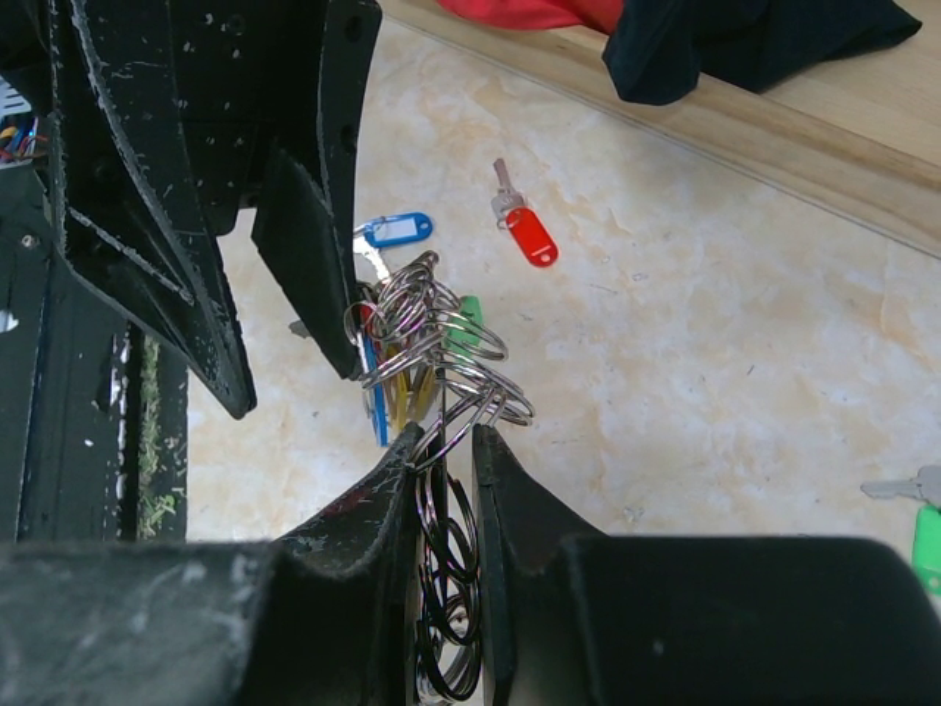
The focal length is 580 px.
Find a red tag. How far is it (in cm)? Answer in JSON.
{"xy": [524, 224], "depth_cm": 40.1}
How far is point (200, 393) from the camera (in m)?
0.38
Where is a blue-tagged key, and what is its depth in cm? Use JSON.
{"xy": [403, 228], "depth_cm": 40.7}
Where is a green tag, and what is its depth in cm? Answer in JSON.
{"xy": [927, 552], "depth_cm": 31.2}
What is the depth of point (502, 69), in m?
0.45
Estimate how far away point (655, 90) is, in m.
0.36
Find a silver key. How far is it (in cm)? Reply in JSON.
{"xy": [922, 486], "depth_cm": 32.4}
